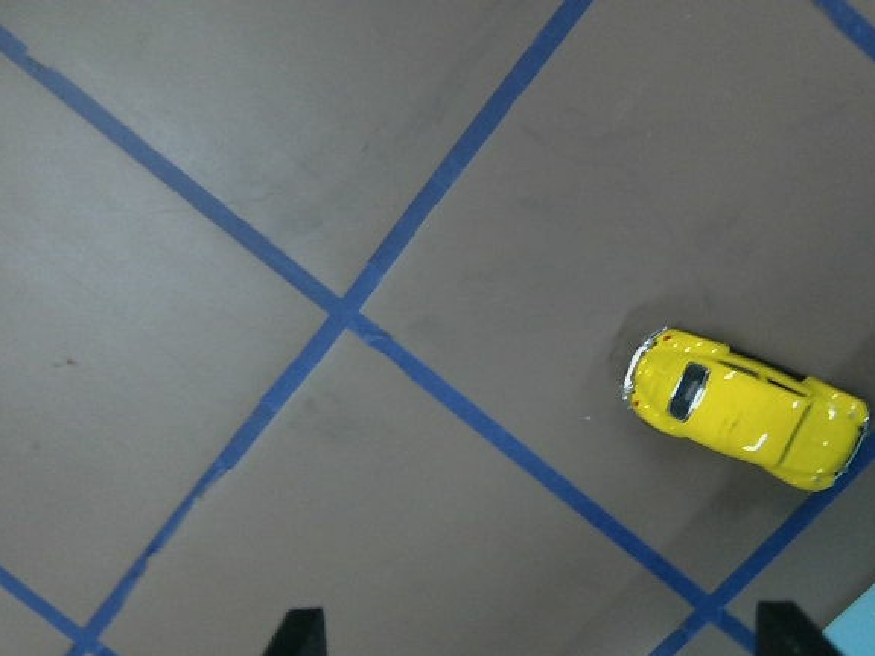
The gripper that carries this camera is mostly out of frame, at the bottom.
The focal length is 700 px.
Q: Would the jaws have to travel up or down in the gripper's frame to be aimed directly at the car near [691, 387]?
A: up
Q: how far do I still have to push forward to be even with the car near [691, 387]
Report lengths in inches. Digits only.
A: 6.0
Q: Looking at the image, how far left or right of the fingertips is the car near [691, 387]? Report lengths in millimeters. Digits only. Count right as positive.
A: 78
